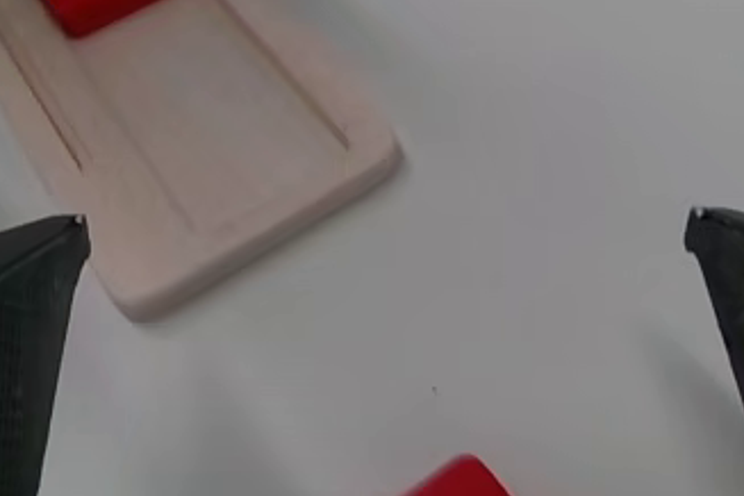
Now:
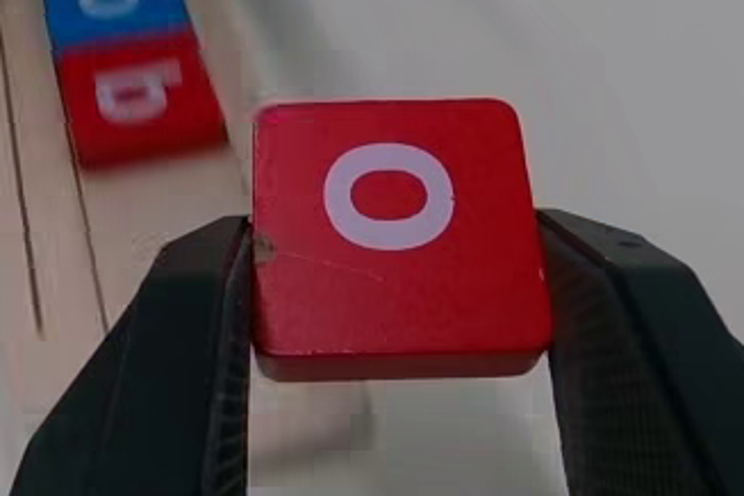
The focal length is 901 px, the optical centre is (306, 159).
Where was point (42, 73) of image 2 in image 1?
out of view
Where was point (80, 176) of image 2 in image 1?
[69, 42]
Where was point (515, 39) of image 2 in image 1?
out of view
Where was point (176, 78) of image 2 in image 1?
out of view
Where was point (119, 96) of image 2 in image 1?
out of view
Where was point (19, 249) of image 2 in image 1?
[36, 115]
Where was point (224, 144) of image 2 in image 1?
out of view
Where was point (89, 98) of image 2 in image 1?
out of view
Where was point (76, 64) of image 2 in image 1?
out of view
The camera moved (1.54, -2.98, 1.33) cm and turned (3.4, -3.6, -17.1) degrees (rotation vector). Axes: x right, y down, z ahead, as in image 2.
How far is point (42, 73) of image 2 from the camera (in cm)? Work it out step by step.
In image 1: out of view, so can't triangulate
Estimated depth ≈ 20.2 cm
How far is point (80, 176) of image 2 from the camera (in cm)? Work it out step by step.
In image 1: (69, 42)
Lens distortion: small
With the camera's turn undone = (69, 42) rotated by (-3.4, 3.6, 17.1) degrees = (165, 42)
Shift in y = 42 - 176 = -134 px
Pixels from centre = 42 - 159 = -117 px
Depth = (focal length * move down - pixels from centre * move ahead) / shift = (901 * (-2.98) - (-117) * 1.33) / (-134) = (-2684.98 - (-155.61)) / (-134) = -2529.37 / (-134) = 18.9 cm
